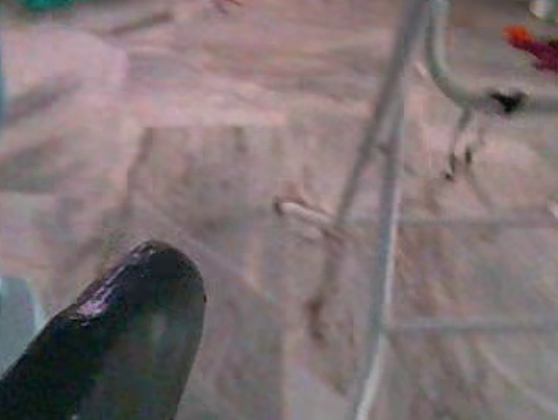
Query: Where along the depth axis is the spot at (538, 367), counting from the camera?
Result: 94.8 cm
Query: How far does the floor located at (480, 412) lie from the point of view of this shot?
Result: 89.1 cm
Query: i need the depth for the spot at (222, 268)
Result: 109.6 cm
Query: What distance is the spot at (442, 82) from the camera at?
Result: 76.4 cm
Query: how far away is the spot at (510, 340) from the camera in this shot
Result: 98.7 cm
